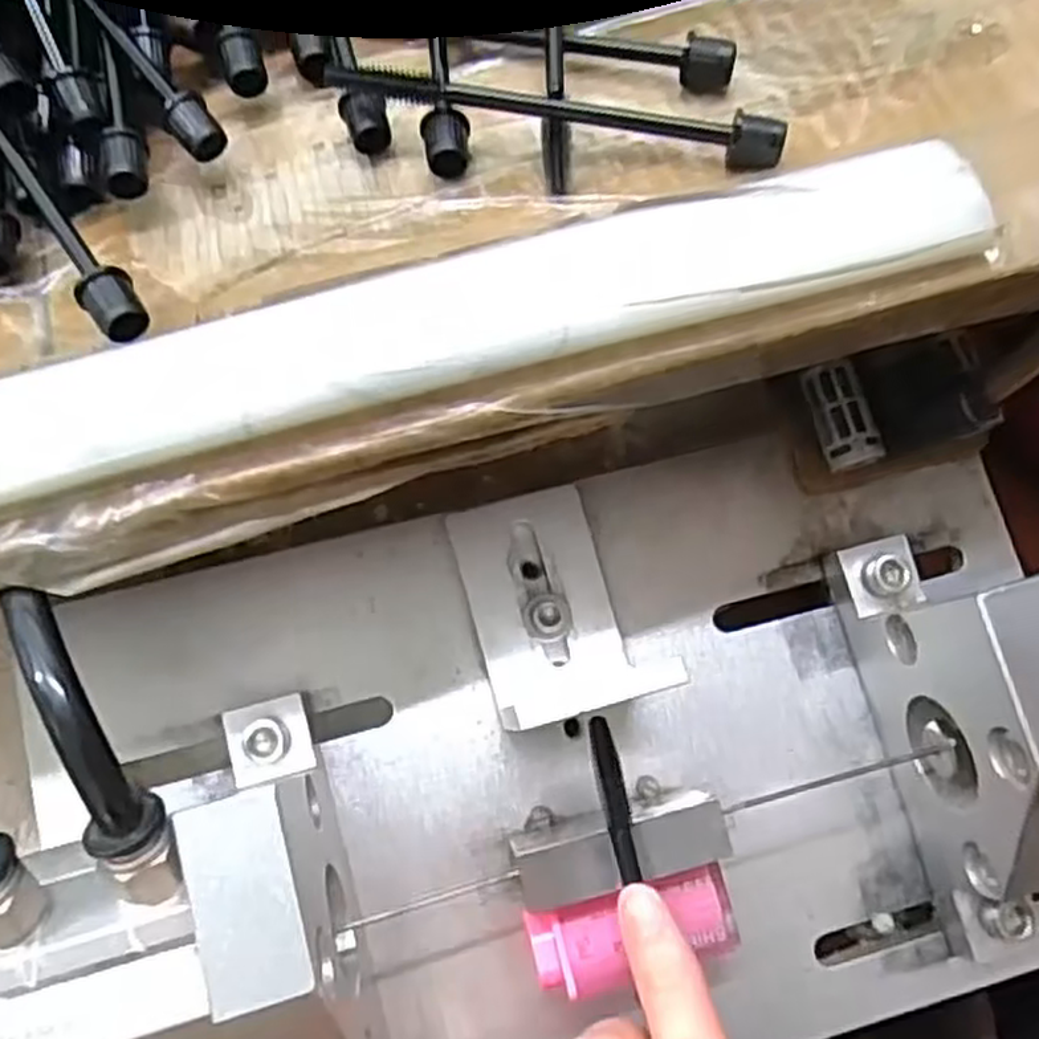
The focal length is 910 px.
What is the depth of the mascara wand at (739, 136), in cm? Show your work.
Endpoints: (326, 73), (783, 149)
Real size ≈ 10.3 cm
Apparent size = √((783 − 326)² + (149 − 73)²) = 463 px
Depth = focal length × real size ÷ apparent size = 910 × 10.3 ÷ 463 = 20.2 cm
